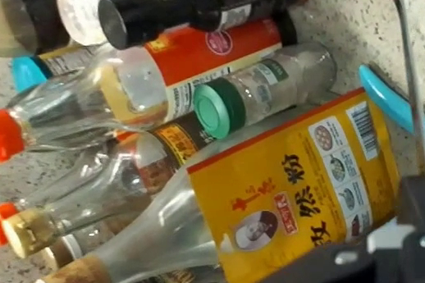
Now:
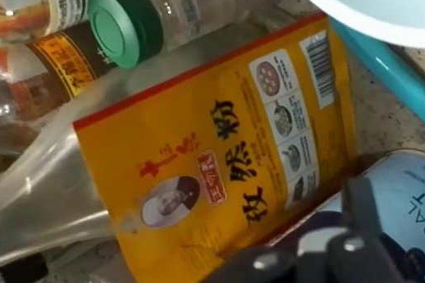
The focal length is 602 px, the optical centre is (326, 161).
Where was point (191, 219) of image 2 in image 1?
[272, 246]
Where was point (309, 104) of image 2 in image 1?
[357, 157]
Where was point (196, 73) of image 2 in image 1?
[270, 134]
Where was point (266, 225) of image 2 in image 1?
hidden
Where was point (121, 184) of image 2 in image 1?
[220, 214]
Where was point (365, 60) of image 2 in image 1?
[397, 118]
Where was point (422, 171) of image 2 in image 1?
out of view
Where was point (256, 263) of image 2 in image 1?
on the gripper
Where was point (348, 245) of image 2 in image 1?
on the gripper
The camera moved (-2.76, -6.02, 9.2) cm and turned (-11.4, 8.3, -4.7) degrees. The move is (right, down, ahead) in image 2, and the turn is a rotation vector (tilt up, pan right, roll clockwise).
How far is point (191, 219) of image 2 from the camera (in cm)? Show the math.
Match in image 1: (272, 246)
Lens distortion: small
Corrected for the turn = (272, 246) rotated by (11.4, -8.3, 4.7) degrees = (181, 118)
Disparity in y = 118 - 219 = -101 px
Pixels from centre = 118 - 161 = -43 px
Depth = (focal length · move down - pixels from centre · move ahead) / disparity = (602 · (-6.02) - (-43) · 9.2) / (-101) = (-3624.04 - (-395.6)) / (-101) = -3228.44 / (-101) = 32.0 cm
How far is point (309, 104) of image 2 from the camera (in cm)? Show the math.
Match in image 1: (357, 157)
Lens distortion: small
Corrected for the turn = (357, 157) rotated by (11.4, -8.3, 4.7) degrees = (274, 34)
Disparity in y = 34 - 104 = -70 px
Pixels from centre = 34 - 161 = -127 px
Depth = (focal length · move down - pixels from centre · move ahead) / disparity = (602 · (-6.02) - (-127) · 9.2) / (-70) = (-3624.04 - (-1168.4)) / (-70) = -2455.64 / (-70) = 35.1 cm
